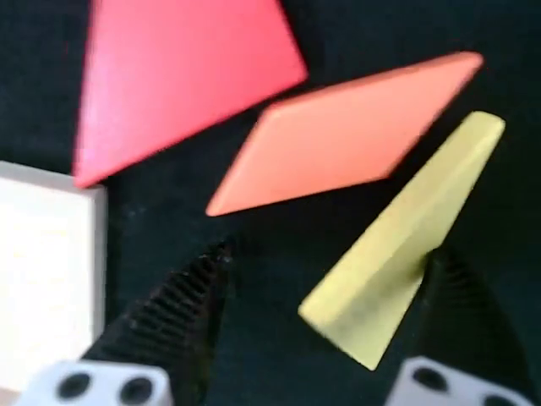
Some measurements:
Tell me the distance between the camera and the yellow triangle at (402, 245).
A) 6 cm
B) 14 cm
C) 10 cm
D) 20 cm
Answer:
C) 10 cm
Where along the depth axis is the orange parallelogram at (347, 132), counting from the camera?
A) 15 cm
B) 10 cm
C) 25 cm
Answer:
B) 10 cm
What's the z-distance of the spot at (153, 309) from the camera?
A) 4 cm
B) 10 cm
Answer:
B) 10 cm
Depth of the red triangle at (178, 76) from the viewer?
A) 9 cm
B) 6 cm
Answer:
A) 9 cm
